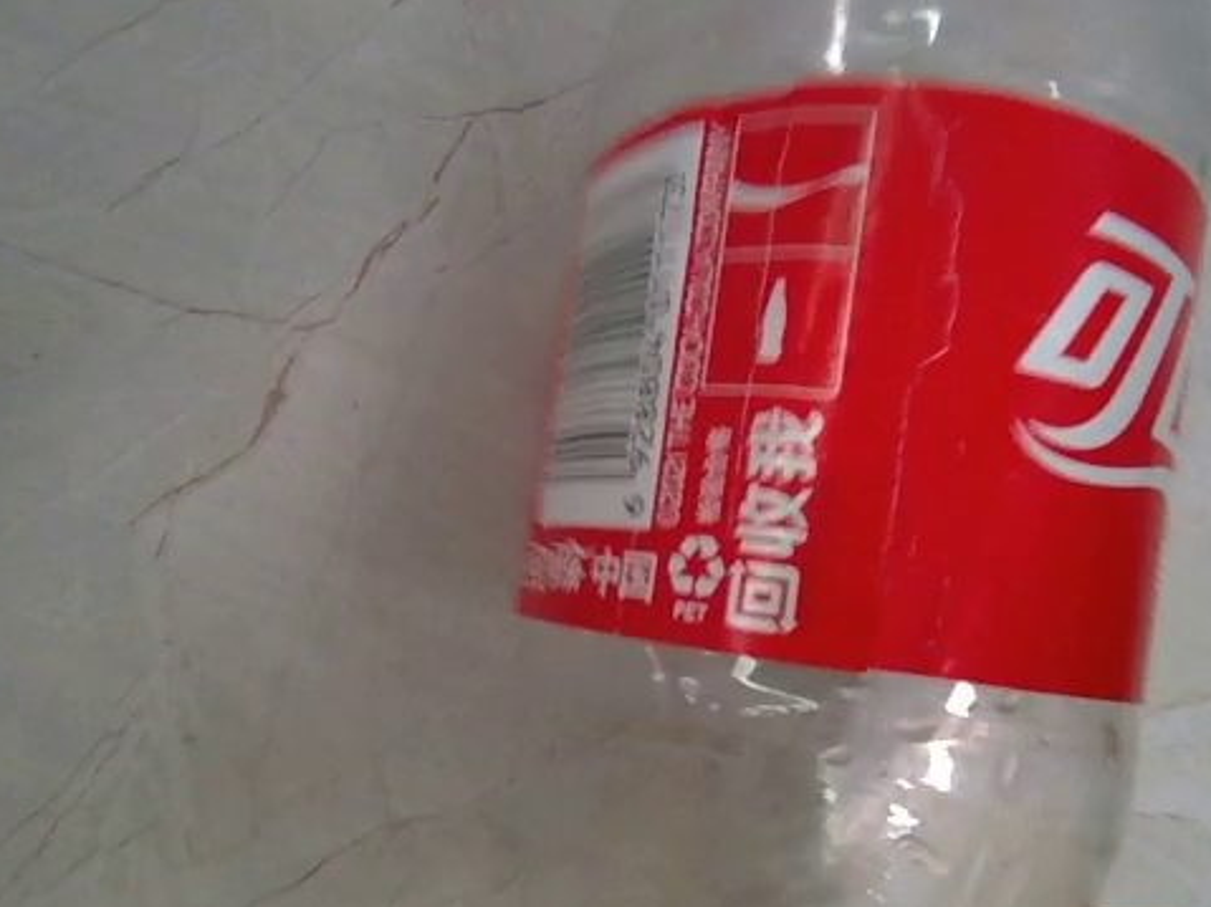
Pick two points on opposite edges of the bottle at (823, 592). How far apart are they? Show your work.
Actual span ≈ 5.6 cm
Opposite edges: (528, 551), (1147, 637)
Span in the image = √((1147 - 528)² + (637 - 551)²) = 625 px
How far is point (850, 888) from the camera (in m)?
0.078
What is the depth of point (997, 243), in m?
0.074
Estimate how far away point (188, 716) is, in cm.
12.5
